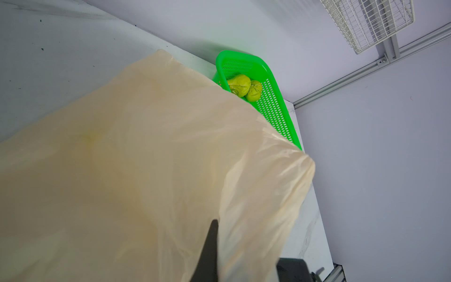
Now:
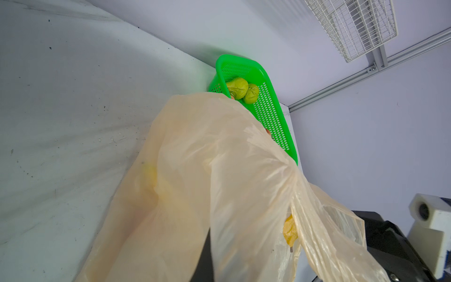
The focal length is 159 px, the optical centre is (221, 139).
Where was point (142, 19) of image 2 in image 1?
[139, 16]
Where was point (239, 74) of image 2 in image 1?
[241, 71]
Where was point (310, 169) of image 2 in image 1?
[318, 168]
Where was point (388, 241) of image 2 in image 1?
moved
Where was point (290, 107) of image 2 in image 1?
[295, 104]
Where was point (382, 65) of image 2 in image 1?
[394, 57]
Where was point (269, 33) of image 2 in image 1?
[272, 27]
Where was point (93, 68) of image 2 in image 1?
[87, 69]
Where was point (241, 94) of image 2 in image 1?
[243, 91]
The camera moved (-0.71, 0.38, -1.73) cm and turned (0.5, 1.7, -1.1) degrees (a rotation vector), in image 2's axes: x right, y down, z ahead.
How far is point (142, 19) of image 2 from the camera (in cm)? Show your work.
In image 1: (139, 16)
Lens distortion: small, but non-square pixels can throw off triangulation
Depth by eye ≈ 39.7 cm
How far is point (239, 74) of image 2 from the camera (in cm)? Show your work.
In image 1: (241, 71)
Lens distortion: small, but non-square pixels can throw off triangulation
Depth by eye ≈ 54.3 cm
